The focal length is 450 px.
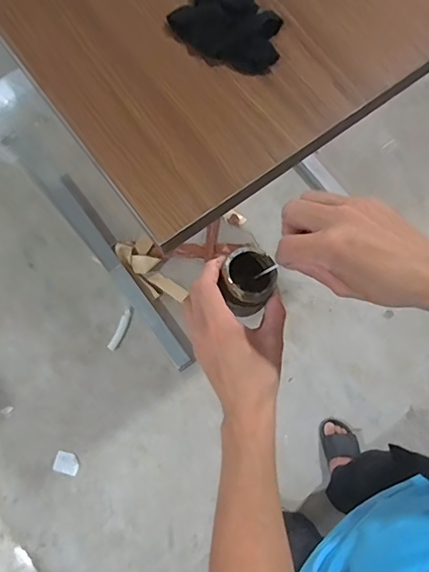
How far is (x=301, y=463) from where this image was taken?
1334 millimetres

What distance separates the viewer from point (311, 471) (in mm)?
1319

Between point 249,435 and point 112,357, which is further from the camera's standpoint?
point 112,357

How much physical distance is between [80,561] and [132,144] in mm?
1213

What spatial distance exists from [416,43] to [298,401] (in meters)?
1.011

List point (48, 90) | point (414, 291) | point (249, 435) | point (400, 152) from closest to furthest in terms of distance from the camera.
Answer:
point (414, 291)
point (249, 435)
point (48, 90)
point (400, 152)

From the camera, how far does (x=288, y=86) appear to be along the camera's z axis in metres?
0.694

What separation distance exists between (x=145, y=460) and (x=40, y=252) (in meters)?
0.788

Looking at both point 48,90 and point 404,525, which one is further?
point 48,90

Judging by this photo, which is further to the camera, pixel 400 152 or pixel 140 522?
pixel 400 152

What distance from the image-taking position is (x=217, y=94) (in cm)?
69.9

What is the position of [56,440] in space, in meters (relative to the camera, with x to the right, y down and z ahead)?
(-0.487, 0.480, 1.385)

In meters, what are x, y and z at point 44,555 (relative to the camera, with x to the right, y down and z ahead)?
(-0.493, 0.782, 1.275)

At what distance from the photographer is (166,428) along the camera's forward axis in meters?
1.357

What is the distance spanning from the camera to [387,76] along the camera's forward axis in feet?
2.291

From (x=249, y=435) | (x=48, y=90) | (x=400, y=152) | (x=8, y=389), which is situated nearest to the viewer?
(x=249, y=435)

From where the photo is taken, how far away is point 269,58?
701 mm

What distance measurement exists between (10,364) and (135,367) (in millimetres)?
433

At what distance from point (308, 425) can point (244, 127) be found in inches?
39.35

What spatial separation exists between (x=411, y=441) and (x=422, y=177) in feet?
3.051

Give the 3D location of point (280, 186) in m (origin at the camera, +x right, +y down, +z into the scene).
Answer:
(0.231, -0.345, 1.575)

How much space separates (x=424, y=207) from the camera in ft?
4.962

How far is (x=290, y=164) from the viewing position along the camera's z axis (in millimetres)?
671
